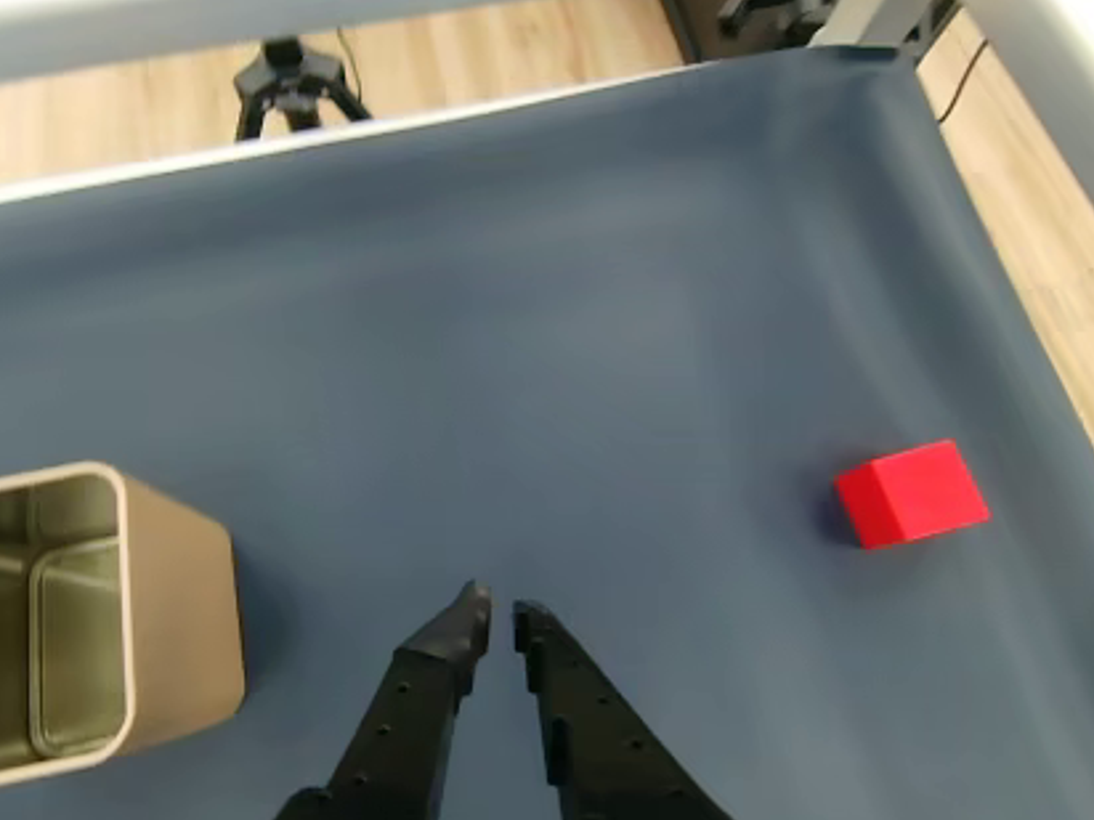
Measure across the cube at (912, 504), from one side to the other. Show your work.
Actual size ≈ 3.0 cm
Edge pixels: (898, 451), (921, 538)
Size in the image = √((921 - 898)² + (538 - 451)²) = 90 px
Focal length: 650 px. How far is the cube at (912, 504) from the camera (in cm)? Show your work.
Distance from the camera = focal length × actual size / size in the image = 650 × 3.0 / 90 = 21.7 cm
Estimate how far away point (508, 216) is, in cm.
26.9
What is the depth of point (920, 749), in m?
0.213
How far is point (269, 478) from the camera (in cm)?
23.7
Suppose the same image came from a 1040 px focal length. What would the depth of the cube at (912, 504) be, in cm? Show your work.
Distance from the camera = focal length × actual size / size in the image = 1040 × 3.0 / 90 = 34.7 cm
